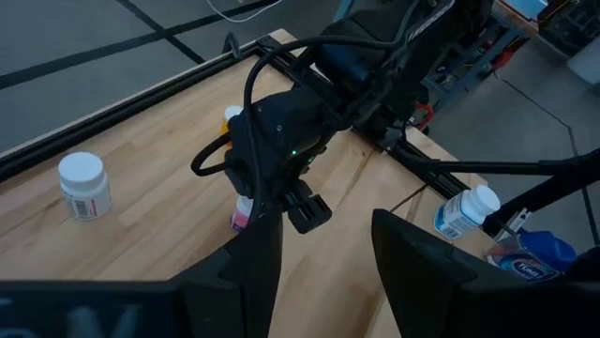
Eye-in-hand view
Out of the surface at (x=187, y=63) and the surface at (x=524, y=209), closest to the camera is the surface at (x=524, y=209).
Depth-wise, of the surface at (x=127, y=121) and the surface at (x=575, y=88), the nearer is the surface at (x=127, y=121).
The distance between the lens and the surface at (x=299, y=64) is 0.29m.
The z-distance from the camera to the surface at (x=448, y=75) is 2.68m.
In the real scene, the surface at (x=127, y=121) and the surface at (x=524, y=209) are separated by 0.84m, point to point.
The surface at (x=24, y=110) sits 1.40m from the camera.
